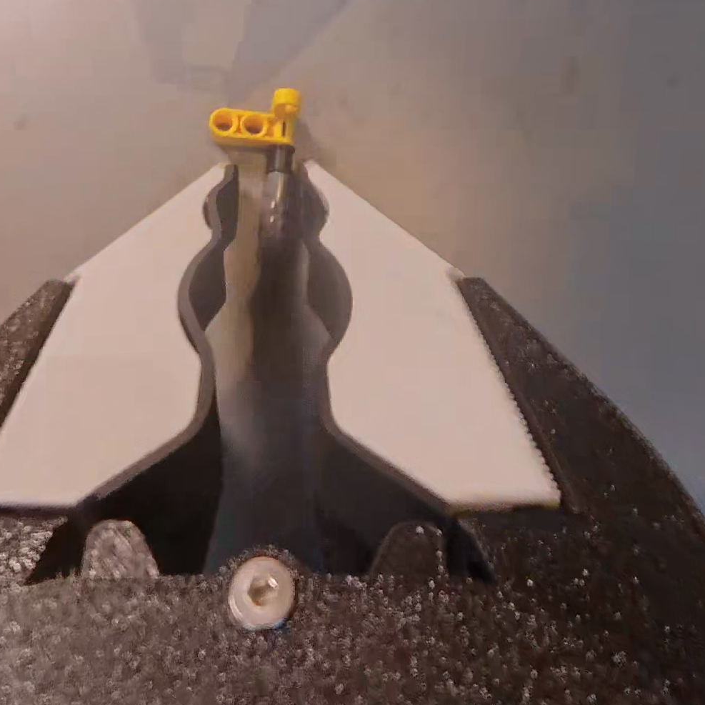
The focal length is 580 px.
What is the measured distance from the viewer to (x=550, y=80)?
0.164 metres

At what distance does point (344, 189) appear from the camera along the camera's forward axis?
0.118 meters

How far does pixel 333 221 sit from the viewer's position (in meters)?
0.109

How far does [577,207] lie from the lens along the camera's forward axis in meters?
0.167

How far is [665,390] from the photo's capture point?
0.568 feet

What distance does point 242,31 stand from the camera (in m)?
0.146

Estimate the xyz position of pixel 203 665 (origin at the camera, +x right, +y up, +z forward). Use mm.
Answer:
(-13, -24, 53)

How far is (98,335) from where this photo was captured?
3.24 inches

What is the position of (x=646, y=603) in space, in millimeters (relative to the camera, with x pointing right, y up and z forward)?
(27, -22, 66)

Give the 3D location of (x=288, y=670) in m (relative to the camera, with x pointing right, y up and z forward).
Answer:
(-0.006, -0.025, 0.054)

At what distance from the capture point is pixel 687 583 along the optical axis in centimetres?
6.8

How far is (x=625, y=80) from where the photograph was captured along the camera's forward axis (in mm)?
168

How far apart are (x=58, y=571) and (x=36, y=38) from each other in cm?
14.3
